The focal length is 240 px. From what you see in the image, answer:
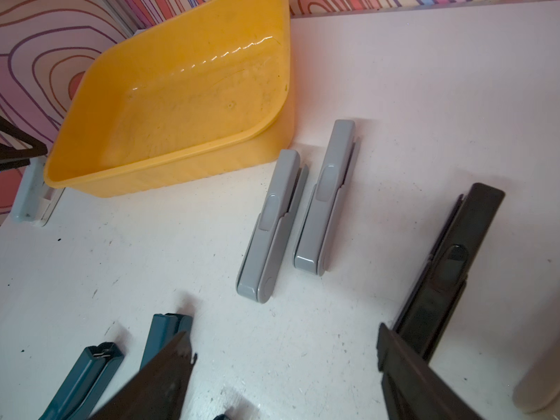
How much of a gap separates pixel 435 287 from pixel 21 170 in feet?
2.41

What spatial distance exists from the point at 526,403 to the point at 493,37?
1.059 feet

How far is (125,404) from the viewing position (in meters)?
0.07

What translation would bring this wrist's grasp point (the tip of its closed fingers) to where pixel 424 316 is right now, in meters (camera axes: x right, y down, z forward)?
(0.093, 0.017, 0.060)

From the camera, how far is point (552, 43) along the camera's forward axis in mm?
226

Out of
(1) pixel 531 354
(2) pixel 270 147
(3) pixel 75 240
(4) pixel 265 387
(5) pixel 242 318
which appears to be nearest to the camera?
(1) pixel 531 354

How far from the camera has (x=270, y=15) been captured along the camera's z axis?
344mm

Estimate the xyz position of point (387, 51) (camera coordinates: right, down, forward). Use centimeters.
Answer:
(13.7, -18.6, 29.1)

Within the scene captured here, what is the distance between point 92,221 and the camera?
0.37 metres

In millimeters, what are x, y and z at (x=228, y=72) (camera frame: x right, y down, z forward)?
(-82, -207, 385)

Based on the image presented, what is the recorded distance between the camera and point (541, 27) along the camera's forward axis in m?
0.24

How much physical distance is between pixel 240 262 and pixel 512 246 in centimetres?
24.1

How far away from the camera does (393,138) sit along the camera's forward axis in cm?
24.5

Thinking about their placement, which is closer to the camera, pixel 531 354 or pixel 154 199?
pixel 531 354

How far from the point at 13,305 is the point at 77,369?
0.22m

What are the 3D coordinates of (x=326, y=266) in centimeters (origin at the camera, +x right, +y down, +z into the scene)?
(4.3, 4.9, 21.7)

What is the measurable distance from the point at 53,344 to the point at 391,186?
17.21 inches

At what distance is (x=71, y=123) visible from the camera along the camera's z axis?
378mm

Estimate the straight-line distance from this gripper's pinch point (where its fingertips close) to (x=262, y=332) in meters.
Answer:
0.14

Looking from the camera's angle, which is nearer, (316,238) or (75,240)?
(316,238)

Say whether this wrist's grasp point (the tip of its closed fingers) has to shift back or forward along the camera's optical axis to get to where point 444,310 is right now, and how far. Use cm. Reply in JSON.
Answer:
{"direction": "forward", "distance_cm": 5.7}

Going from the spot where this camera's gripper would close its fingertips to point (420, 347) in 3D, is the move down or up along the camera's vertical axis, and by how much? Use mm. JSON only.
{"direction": "down", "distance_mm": 34}

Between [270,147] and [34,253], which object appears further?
[34,253]

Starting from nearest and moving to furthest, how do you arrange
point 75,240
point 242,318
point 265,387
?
point 265,387 < point 242,318 < point 75,240

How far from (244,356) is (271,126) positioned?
0.20 meters

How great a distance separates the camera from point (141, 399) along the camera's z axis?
2.71 inches

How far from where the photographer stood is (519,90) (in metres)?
0.22
